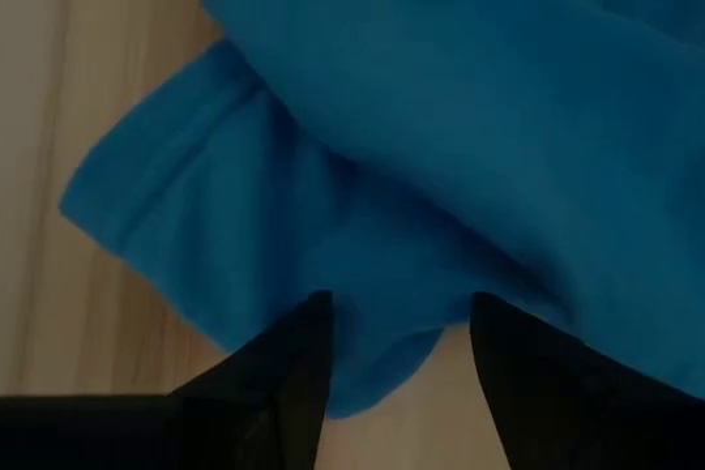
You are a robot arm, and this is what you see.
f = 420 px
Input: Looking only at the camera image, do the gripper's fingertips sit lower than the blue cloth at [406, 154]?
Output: Yes.
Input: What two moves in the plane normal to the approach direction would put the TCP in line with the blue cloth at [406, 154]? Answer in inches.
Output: 0.1 inches left, 1.5 inches up.
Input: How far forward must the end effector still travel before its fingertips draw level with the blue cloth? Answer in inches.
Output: 0.4 inches.
